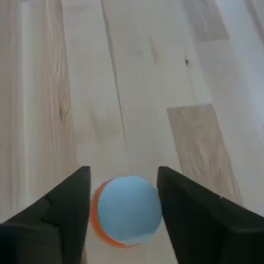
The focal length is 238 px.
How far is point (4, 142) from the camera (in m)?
0.204
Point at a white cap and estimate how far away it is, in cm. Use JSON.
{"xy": [127, 209], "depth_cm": 9.5}
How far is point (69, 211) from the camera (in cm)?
6.4
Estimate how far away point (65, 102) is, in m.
0.220
